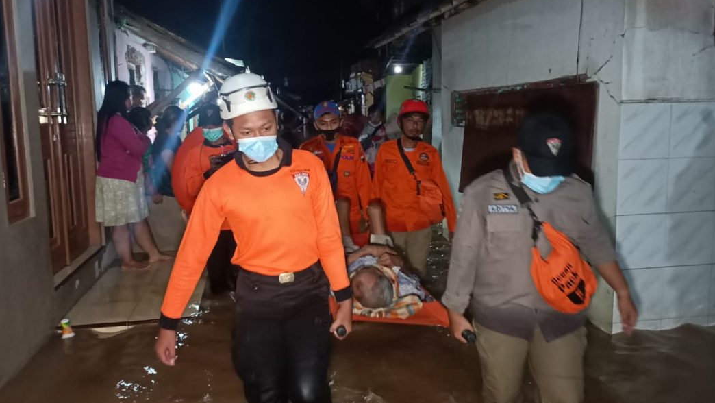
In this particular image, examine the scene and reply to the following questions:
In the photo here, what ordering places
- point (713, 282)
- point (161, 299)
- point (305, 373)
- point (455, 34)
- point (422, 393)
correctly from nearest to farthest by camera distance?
point (305, 373)
point (422, 393)
point (713, 282)
point (161, 299)
point (455, 34)

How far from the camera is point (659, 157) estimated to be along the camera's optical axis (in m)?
4.67

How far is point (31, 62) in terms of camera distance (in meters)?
4.85

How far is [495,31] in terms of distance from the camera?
269 inches

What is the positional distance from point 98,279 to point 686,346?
250 inches

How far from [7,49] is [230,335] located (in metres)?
3.14

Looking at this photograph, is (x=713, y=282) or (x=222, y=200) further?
(x=713, y=282)

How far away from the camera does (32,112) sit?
4759 mm

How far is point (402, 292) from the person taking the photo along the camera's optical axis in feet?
17.3

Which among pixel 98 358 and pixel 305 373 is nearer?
pixel 305 373

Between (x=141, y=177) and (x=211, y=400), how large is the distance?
12.9 ft

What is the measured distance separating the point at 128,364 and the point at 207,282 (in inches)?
87.4

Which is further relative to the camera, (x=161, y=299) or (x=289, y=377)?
(x=161, y=299)

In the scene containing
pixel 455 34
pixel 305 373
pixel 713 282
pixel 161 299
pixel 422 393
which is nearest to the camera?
pixel 305 373

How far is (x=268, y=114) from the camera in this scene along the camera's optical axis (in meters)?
2.87

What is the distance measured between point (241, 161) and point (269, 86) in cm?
47

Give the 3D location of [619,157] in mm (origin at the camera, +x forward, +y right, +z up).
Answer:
(4596, 2236, 378)

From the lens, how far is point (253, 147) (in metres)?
2.82

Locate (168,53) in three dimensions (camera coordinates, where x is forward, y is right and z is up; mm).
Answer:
(11771, -4221, 3302)

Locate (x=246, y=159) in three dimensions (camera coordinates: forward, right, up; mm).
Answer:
(2910, -608, 232)

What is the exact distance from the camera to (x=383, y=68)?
1448 cm

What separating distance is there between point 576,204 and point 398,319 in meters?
2.56

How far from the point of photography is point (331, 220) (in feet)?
9.93
